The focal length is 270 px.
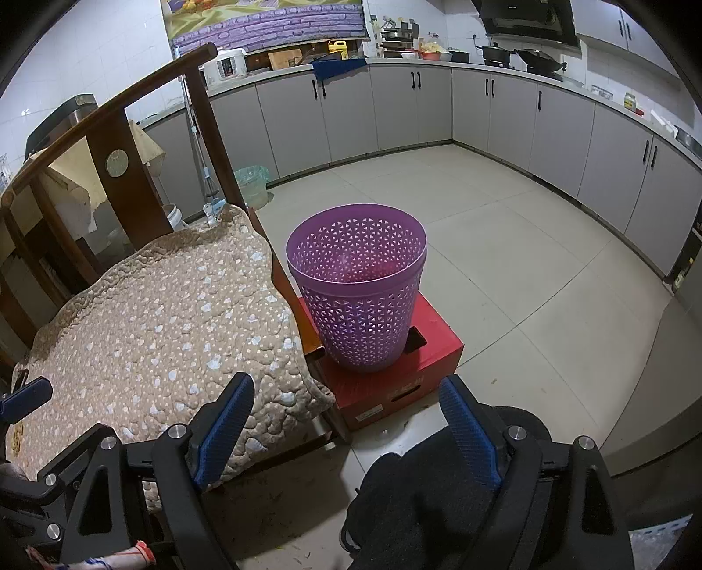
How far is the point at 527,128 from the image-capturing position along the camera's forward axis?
3.910ft

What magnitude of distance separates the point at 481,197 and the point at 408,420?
1.238m

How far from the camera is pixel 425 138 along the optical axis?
5.971 ft

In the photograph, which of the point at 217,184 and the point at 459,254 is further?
the point at 217,184

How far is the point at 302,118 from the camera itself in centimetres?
137.6

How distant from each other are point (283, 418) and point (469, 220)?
1194 millimetres

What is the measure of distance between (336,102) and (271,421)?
5.920ft

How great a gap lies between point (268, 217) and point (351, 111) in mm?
936

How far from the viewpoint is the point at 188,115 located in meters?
1.026

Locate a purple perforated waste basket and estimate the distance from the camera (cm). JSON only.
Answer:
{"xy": [358, 284], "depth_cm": 31.5}

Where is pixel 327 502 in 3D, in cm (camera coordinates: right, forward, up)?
(-4.2, 48.7, -45.2)

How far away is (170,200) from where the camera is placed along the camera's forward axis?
1323 mm

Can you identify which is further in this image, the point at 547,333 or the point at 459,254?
the point at 459,254

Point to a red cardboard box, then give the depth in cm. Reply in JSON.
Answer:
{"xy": [395, 373], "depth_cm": 51.5}

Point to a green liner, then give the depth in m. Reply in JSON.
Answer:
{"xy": [252, 183], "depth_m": 1.333}

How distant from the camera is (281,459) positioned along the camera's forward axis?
0.563m

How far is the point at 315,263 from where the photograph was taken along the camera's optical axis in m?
0.493

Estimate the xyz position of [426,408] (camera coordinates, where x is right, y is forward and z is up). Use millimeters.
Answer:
(199, 610, -262)

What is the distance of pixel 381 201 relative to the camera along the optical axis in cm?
131.0

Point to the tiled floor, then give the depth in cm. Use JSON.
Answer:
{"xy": [527, 271], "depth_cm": 86.5}

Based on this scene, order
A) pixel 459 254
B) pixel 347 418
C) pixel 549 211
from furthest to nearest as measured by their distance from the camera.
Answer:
pixel 549 211 > pixel 459 254 > pixel 347 418
